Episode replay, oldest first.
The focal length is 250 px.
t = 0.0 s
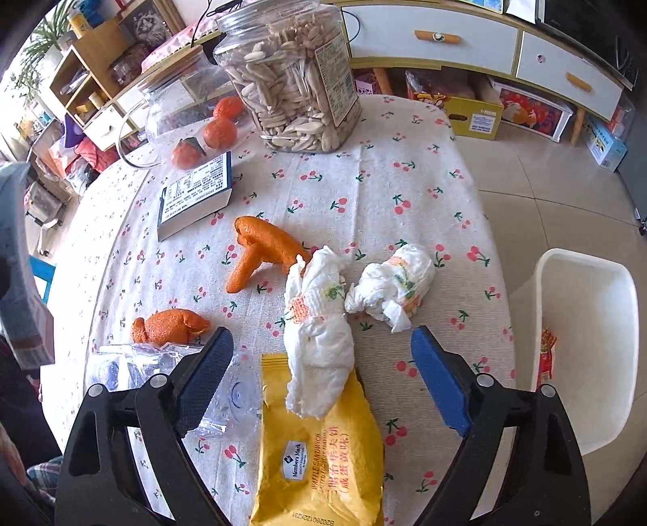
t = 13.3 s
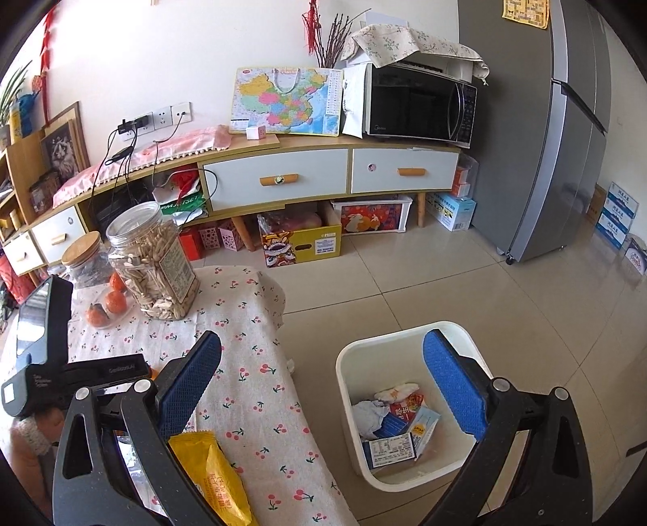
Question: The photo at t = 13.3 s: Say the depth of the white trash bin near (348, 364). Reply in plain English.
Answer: 14 in.

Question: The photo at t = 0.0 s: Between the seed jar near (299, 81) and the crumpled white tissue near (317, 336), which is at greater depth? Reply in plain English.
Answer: The seed jar lies farther out.

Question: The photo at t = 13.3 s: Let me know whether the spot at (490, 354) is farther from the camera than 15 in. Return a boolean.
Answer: True

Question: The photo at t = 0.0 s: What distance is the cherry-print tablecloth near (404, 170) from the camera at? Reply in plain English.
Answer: 7 in, roughly.

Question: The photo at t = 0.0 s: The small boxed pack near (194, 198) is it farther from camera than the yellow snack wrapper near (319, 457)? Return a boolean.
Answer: True

